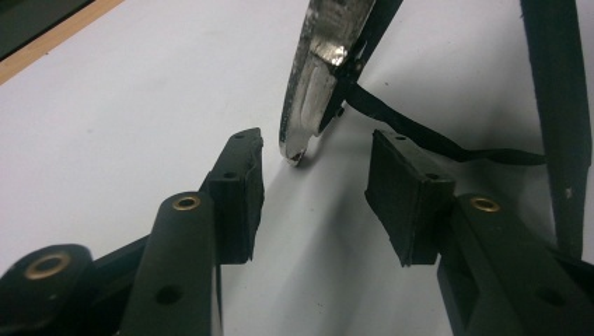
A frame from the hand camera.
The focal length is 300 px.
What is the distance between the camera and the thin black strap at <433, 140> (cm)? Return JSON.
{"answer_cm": 14.9}

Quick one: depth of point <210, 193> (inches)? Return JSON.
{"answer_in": 3.2}

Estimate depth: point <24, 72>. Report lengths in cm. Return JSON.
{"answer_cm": 25.3}

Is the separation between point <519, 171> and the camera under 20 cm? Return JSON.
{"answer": true}

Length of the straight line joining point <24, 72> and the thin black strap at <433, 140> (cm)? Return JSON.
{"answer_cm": 32.0}

